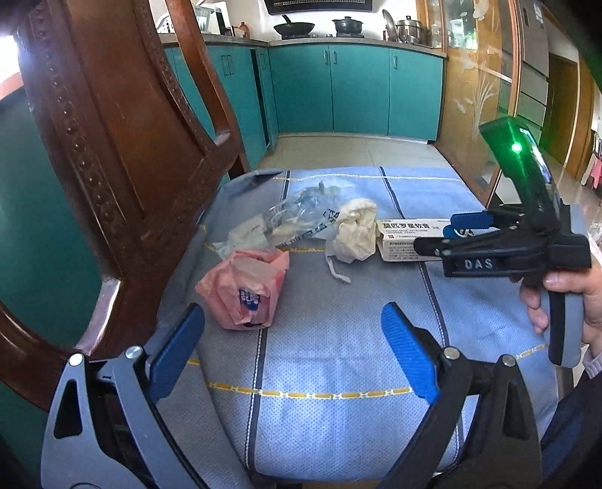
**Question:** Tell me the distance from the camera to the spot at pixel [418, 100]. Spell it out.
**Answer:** One hundred twenty-five centimetres

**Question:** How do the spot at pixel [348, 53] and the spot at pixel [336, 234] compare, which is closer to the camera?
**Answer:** The spot at pixel [336, 234]

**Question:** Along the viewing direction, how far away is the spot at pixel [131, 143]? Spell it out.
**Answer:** Fourteen centimetres

